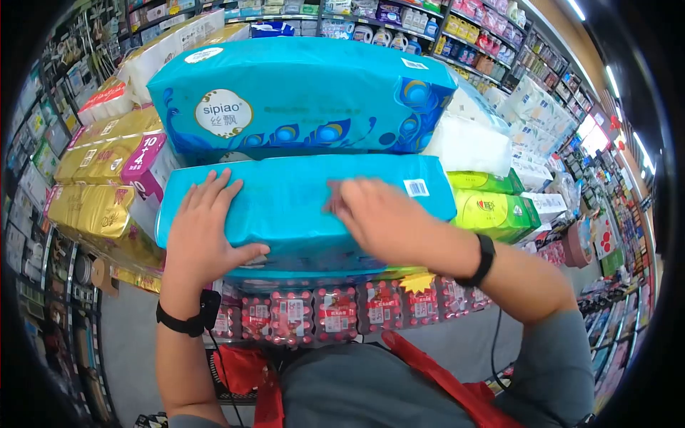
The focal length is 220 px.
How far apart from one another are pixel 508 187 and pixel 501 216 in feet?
0.621

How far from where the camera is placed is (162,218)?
0.912 ft

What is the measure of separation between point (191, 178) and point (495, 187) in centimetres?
85.8

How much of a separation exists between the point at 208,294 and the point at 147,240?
175mm

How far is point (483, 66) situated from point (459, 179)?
9.051ft

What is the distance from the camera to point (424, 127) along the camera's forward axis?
1.176 feet

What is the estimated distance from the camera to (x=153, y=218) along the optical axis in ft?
0.963

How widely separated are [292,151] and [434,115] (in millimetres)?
263

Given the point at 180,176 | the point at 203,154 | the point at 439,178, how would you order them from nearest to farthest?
the point at 180,176
the point at 439,178
the point at 203,154

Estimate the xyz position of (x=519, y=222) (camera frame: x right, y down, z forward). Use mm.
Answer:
(621, 60, 551)

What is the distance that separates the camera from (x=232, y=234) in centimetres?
28.6

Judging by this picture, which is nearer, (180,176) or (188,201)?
(188,201)

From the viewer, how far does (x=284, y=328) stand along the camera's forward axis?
2.464ft

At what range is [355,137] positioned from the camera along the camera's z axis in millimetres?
374

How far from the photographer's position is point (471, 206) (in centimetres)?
53.9

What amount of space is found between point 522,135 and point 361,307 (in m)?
1.132

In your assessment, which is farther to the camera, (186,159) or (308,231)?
(186,159)

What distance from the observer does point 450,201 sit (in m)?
0.368

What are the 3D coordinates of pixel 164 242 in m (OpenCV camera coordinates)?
(-0.271, 0.058, 0.262)

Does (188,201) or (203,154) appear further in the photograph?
(203,154)

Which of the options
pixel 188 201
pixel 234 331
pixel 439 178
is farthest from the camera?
pixel 234 331

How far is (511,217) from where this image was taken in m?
0.553

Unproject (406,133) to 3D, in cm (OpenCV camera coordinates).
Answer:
(12.9, -13.2, 37.3)
